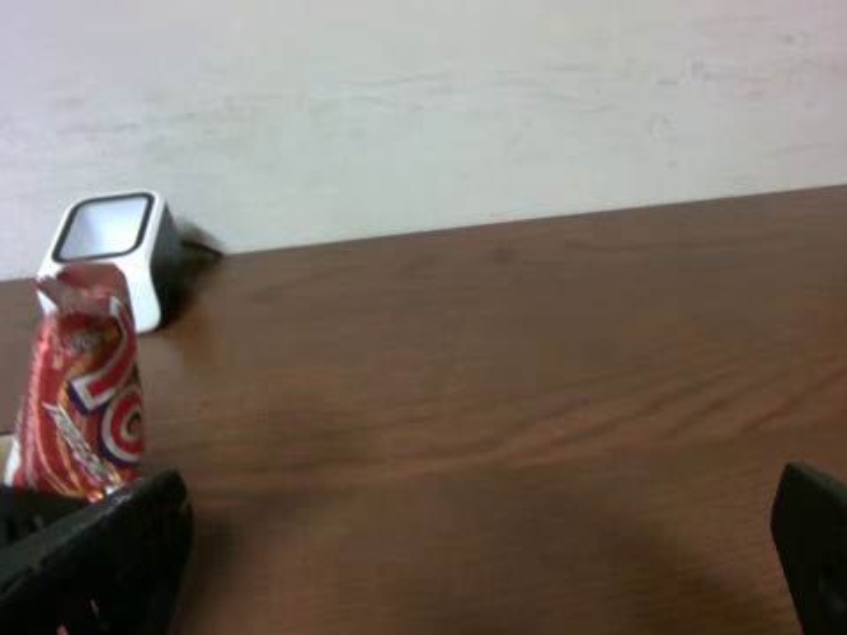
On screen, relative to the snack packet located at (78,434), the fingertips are lower.
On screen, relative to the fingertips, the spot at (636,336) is higher.
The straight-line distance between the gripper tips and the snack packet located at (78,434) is 182 millimetres.
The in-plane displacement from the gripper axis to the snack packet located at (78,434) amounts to 145 millimetres to the left and 54 millimetres down.
